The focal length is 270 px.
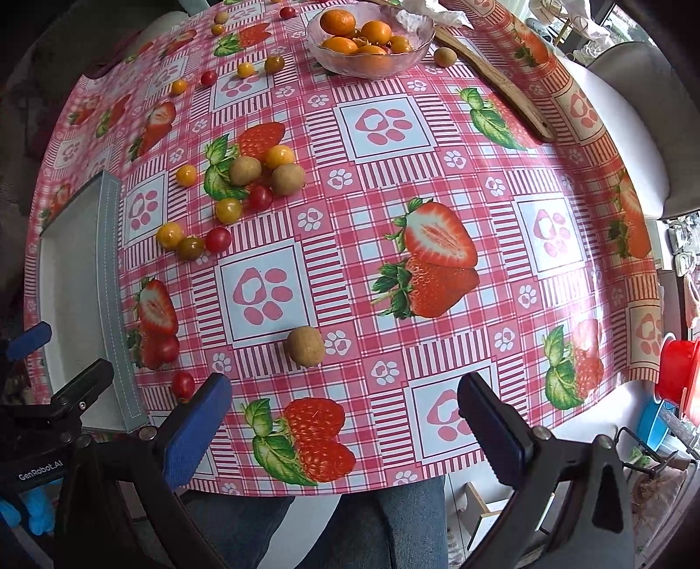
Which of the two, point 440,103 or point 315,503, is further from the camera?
point 315,503

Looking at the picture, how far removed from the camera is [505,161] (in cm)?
18.5

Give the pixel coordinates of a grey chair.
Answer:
(629, 131)

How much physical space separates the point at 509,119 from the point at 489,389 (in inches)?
10.22

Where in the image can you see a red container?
(678, 371)

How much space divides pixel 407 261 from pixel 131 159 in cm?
34.5

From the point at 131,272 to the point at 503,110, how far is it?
0.414m

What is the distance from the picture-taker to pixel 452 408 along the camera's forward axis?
0.597 feet

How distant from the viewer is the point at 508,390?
17.8cm

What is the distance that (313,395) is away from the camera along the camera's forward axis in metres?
0.193

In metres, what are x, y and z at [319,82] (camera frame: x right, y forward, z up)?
(-0.024, 0.204, 0.215)

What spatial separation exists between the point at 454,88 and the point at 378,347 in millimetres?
260

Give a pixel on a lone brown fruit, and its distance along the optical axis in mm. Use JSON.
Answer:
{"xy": [305, 346], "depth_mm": 173}

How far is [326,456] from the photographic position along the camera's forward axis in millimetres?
188

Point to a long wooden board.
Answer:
(494,83)

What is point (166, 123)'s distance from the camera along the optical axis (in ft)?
0.724

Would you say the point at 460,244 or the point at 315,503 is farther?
the point at 315,503

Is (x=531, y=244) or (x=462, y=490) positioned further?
(x=462, y=490)

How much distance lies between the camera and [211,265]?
0.672 ft

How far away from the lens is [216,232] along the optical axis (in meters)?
0.188

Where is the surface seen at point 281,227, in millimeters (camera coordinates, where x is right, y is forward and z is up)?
(-48, 201, 55)
